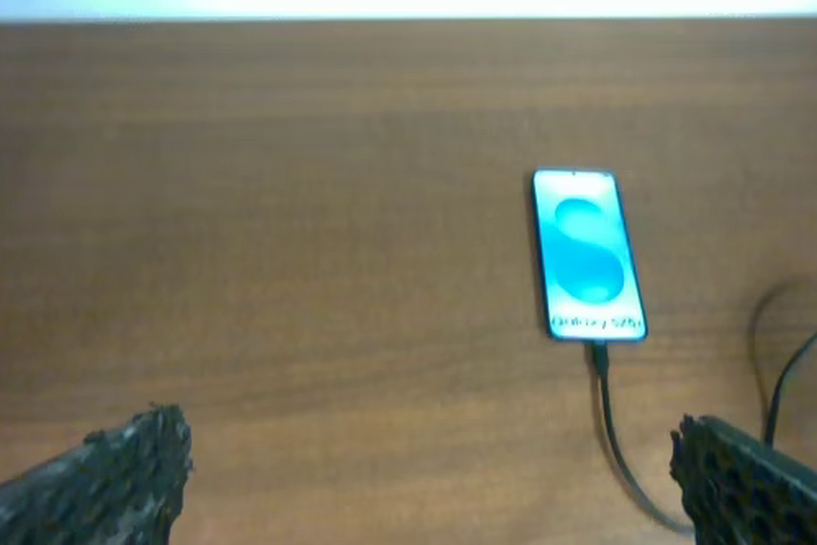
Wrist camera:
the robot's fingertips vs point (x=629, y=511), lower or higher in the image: higher
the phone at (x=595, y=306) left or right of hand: right
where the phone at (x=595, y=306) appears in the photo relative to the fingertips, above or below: above
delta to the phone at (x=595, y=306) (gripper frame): 11.6 cm to the right, then 14.3 cm down, then 27.3 cm forward
